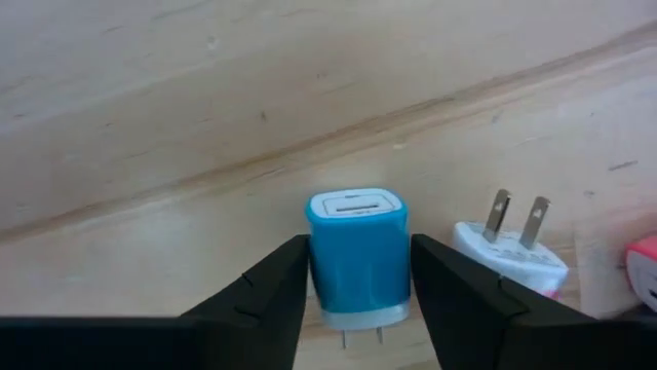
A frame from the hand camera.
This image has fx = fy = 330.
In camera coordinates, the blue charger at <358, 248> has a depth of 9.1 cm.
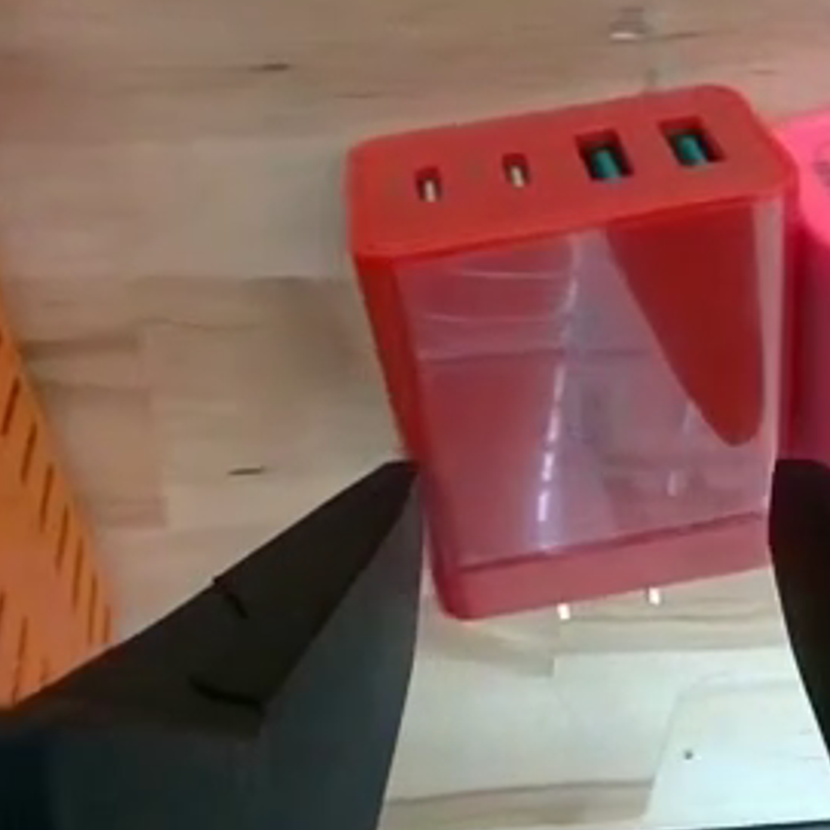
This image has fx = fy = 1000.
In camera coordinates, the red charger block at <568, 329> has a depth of 10.1 cm.
